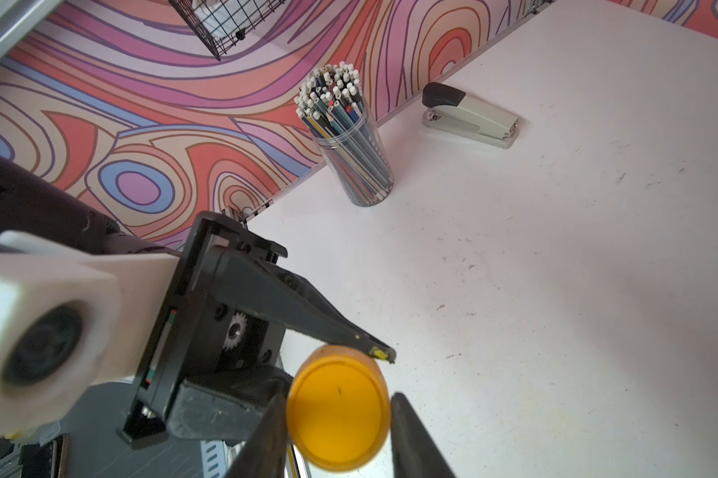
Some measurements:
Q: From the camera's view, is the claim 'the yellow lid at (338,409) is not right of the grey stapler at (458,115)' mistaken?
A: No.
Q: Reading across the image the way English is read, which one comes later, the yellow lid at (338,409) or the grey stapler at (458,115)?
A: The grey stapler.
